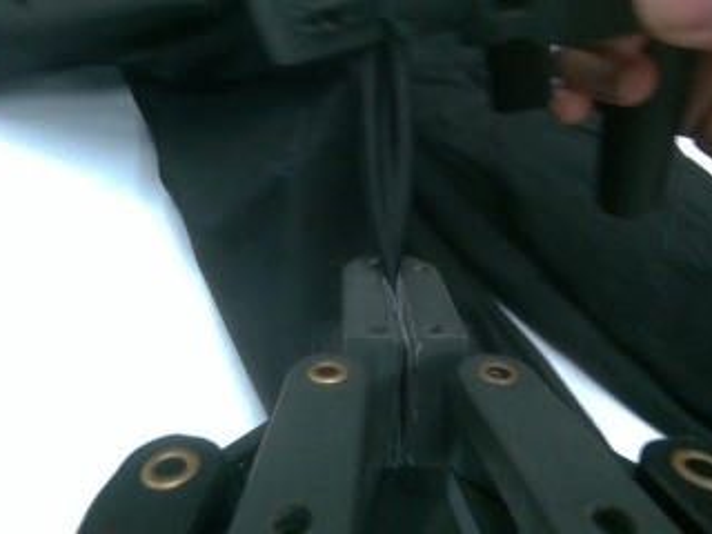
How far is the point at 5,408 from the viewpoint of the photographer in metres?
0.127

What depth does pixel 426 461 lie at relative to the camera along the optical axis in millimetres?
83

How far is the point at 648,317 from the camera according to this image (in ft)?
0.746

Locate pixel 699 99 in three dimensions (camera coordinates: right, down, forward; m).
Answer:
(0.107, -0.053, 0.154)

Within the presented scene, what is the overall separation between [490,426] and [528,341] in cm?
14.4

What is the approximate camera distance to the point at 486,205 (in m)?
0.235

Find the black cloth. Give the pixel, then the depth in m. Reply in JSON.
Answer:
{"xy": [390, 167], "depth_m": 0.119}

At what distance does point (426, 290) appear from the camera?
0.313 ft

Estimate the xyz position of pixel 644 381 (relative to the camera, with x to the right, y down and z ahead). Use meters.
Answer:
(0.117, 0.047, 0.200)

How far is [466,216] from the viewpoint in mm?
226

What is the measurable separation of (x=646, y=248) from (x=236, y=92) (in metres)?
0.216

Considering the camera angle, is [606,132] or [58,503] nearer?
[58,503]

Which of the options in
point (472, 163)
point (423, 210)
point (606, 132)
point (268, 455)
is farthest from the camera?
point (472, 163)

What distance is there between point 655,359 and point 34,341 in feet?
0.780

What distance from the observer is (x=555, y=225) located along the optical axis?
0.786 ft

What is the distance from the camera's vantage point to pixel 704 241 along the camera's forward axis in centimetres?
26.8

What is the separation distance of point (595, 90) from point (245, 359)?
5.26 inches

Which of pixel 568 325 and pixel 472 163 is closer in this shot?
pixel 568 325
